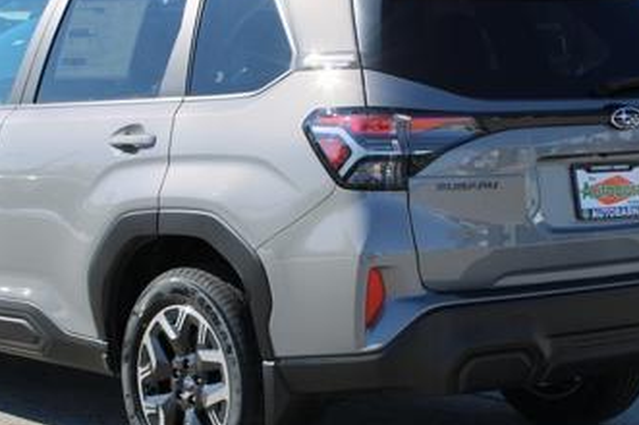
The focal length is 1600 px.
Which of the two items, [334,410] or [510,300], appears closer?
[510,300]

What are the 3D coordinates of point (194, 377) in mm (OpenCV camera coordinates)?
(-439, 578, 5597)

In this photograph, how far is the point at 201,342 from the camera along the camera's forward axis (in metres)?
5.53

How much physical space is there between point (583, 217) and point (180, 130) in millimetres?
1408

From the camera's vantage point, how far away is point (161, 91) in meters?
5.75

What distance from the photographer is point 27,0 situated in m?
6.56

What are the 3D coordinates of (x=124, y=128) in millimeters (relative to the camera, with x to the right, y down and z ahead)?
(-704, -303, 5771)

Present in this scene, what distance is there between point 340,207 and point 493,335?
625 mm

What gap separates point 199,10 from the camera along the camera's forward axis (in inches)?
227

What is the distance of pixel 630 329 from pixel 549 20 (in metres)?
1.09

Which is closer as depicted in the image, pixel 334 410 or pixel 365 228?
pixel 365 228

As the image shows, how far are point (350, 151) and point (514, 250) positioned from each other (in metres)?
0.63

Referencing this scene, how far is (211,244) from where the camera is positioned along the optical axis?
5388 millimetres

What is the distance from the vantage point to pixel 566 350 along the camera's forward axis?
17.2 ft

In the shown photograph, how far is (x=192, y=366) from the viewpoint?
5.59m

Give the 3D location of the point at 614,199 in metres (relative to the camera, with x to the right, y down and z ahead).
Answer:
(0.99, -0.04, 5.43)

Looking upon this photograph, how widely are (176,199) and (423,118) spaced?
0.97 metres

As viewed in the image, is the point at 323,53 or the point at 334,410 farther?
the point at 334,410

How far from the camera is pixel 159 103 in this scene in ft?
18.7

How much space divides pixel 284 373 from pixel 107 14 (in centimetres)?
174

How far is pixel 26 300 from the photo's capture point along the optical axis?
245 inches
